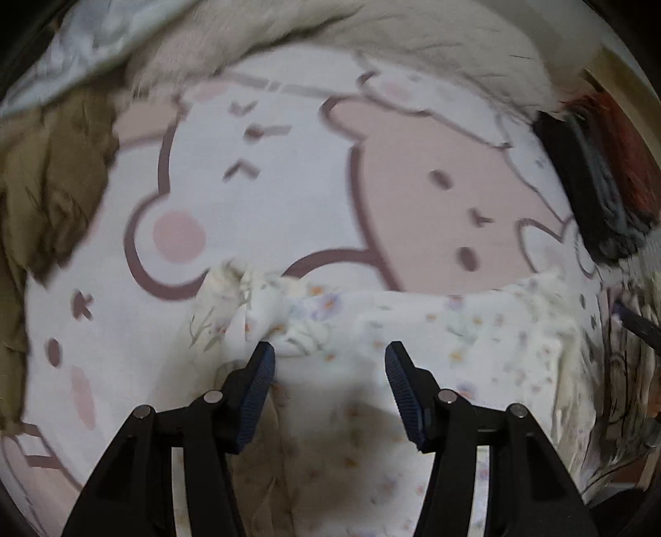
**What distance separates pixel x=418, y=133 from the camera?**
25.7 centimetres.

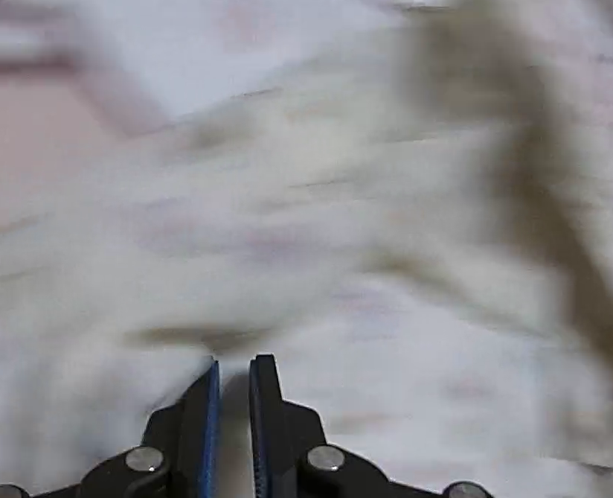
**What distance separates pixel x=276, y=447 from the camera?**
9.1 centimetres.

